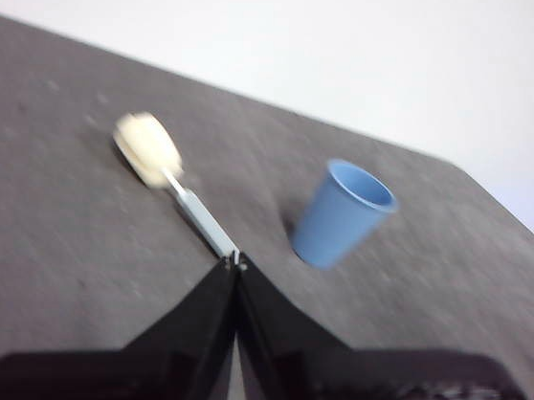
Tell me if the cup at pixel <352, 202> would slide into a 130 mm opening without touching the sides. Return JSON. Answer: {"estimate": true}
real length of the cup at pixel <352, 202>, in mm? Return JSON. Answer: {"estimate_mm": 121}
